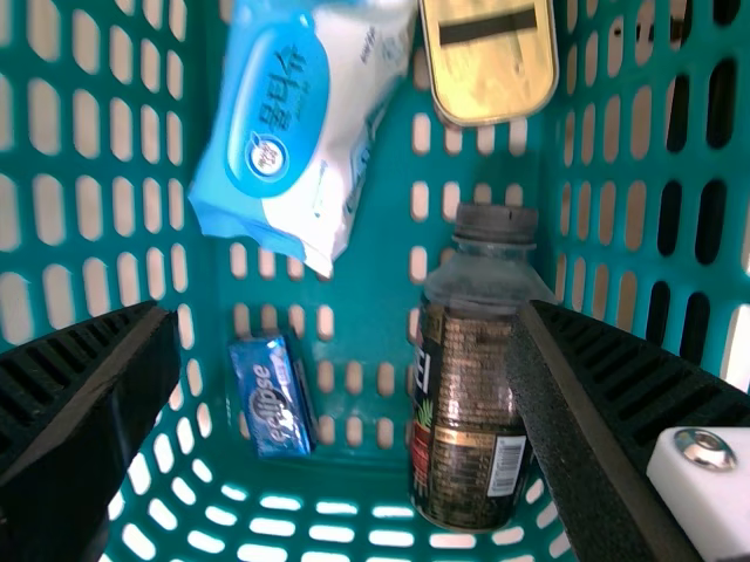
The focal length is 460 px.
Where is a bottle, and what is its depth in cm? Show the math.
Position in the image: (466, 398)
Opposite edges: (456, 530), (500, 206)
Size in the image = √((500 - 456)² + (530 - 206)²) = 327 px
True size ≈ 16.1 cm
Distance from the camera = focal length · true size / size in the image = 460 · 16.1 / 327 = 22.6 cm
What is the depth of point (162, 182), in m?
0.23
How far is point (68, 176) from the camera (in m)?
0.18
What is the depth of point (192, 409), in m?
0.27
